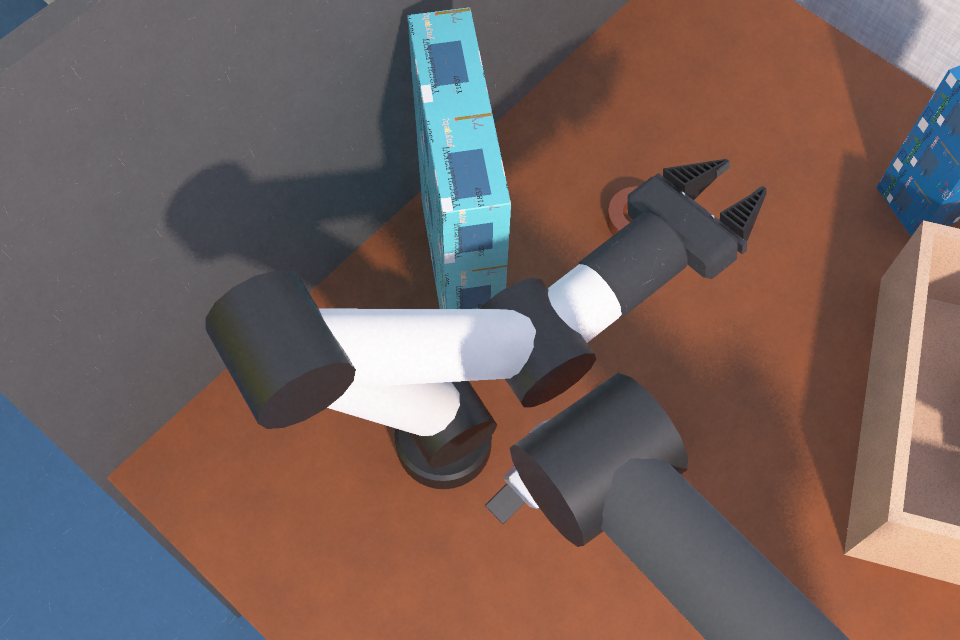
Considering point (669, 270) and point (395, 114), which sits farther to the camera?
point (395, 114)

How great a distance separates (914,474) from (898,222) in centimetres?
28.2

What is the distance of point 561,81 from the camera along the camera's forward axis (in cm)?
126.3

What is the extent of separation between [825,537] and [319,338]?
0.58m

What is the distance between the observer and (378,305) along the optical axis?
114.1cm

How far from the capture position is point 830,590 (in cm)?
102.0

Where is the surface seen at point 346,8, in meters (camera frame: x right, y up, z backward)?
(-0.104, 0.244, -0.868)

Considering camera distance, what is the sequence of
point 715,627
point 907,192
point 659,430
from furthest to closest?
point 907,192
point 659,430
point 715,627

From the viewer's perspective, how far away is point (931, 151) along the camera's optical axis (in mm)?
1091

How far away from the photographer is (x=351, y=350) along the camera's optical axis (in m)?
0.73

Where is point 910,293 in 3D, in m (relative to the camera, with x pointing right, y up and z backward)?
(0.400, 0.025, -1.030)

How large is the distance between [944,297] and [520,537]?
19.78 inches

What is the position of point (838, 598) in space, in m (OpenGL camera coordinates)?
(0.329, -0.255, -1.017)

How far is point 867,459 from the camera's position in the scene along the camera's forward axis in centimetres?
103.6

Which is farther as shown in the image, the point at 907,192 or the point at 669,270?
the point at 907,192

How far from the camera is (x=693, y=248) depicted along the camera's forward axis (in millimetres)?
887

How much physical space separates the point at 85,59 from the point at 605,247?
0.41 m

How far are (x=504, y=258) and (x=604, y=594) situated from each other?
33.1 cm

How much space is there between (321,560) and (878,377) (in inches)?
21.98

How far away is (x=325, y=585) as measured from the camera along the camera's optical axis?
40.12 inches

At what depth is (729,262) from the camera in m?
0.90

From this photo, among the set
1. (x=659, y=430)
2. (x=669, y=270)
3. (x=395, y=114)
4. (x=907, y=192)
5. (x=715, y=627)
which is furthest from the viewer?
(x=907, y=192)

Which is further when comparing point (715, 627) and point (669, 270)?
point (669, 270)
